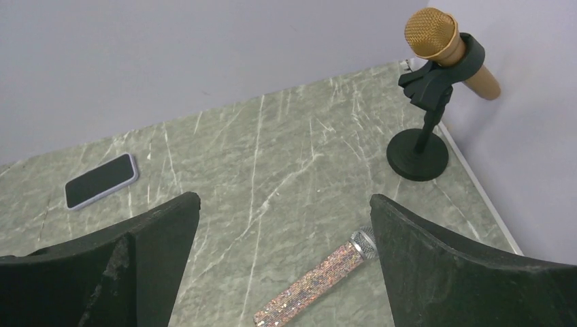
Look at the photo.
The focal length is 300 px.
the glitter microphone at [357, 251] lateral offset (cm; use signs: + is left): -10.3
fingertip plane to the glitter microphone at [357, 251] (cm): 10.4
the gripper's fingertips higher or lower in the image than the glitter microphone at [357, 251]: higher
